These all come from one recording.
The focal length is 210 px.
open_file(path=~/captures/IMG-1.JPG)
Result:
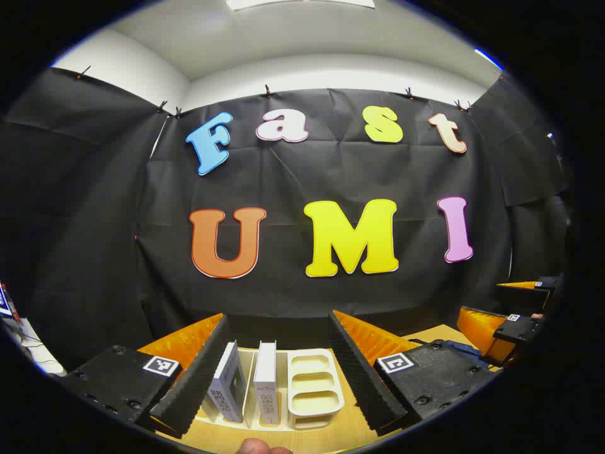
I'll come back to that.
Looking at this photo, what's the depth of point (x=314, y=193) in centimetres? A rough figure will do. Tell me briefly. The distance from the camera to point (x=314, y=193) is 67 cm.
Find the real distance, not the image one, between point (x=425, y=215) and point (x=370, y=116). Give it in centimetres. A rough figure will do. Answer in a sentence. A straight line from point (x=425, y=215) to point (x=370, y=116) would be 53 cm long.
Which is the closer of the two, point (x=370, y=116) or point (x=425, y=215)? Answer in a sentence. Weighing point (x=370, y=116) against point (x=425, y=215) for camera distance, the nearer is point (x=425, y=215).
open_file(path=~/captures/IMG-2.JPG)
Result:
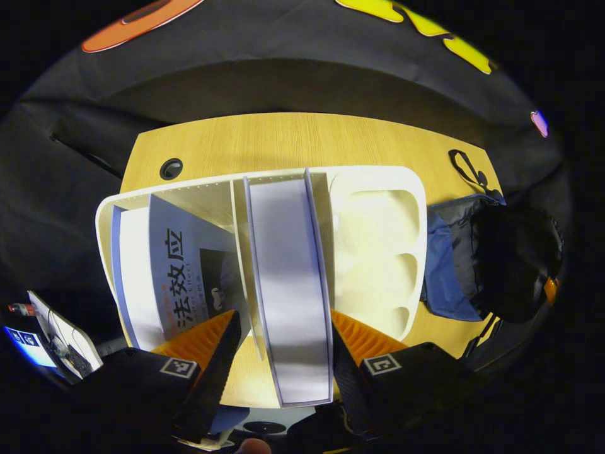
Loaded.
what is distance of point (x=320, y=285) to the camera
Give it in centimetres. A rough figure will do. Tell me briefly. Point (x=320, y=285) sits 11 cm from the camera.
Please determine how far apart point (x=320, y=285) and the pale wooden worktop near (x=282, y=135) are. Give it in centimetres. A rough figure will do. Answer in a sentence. The vector from point (x=320, y=285) to the pale wooden worktop near (x=282, y=135) has a length of 36 cm.
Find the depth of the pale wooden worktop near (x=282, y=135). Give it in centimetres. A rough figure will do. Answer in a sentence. The depth at the pale wooden worktop near (x=282, y=135) is 36 cm.
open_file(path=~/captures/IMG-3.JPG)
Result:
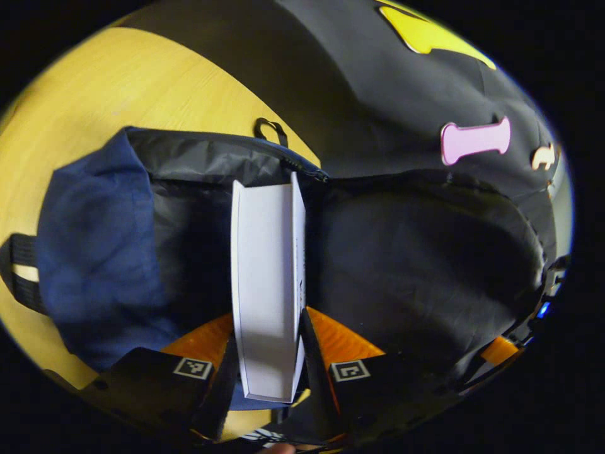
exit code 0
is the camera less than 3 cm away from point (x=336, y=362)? nope
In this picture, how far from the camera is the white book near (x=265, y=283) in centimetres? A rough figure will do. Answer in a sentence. In camera coordinates, the white book near (x=265, y=283) has a depth of 10 cm.
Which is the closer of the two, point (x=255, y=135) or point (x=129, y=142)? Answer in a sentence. Of point (x=255, y=135) and point (x=129, y=142), the camera is closer to point (x=129, y=142).
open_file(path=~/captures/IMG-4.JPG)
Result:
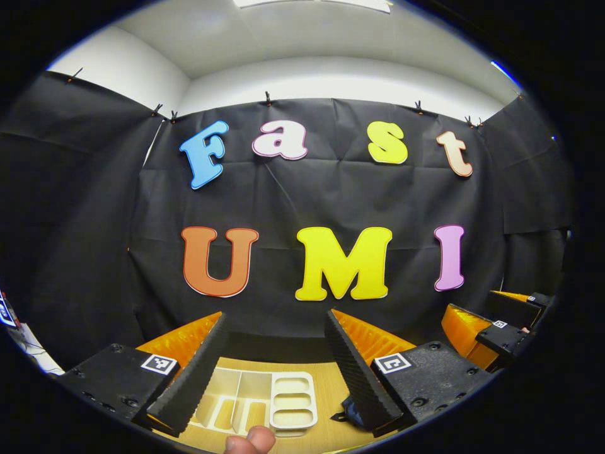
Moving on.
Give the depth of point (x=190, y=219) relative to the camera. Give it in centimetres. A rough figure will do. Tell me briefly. The camera is separated from point (x=190, y=219) by 63 cm.
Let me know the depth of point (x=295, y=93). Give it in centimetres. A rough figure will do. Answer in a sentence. From the viewpoint of this photo, point (x=295, y=93) is 80 cm away.
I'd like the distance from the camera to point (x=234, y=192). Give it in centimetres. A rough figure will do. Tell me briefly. The distance from the camera to point (x=234, y=192) is 66 cm.
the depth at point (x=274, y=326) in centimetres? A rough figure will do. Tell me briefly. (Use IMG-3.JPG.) Looking through the camera, point (x=274, y=326) is about 9 cm away.
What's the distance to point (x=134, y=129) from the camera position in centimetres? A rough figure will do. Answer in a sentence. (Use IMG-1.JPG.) Relative to the camera, point (x=134, y=129) sits at a depth of 54 cm.
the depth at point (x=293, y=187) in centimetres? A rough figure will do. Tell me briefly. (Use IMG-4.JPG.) Point (x=293, y=187) sits 67 cm from the camera.
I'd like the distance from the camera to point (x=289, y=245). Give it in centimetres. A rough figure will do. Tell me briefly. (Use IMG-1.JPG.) Point (x=289, y=245) sits 65 cm from the camera.
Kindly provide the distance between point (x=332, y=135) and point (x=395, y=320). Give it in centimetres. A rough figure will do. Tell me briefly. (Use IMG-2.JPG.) As the crow flies, point (x=332, y=135) to point (x=395, y=320) is 39 cm.
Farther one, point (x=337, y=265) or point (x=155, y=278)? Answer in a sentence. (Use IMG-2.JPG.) Between point (x=337, y=265) and point (x=155, y=278), the one lying at greater depth is point (x=337, y=265).
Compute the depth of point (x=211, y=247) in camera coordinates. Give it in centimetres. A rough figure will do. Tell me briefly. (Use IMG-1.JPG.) The camera is separated from point (x=211, y=247) by 63 cm.
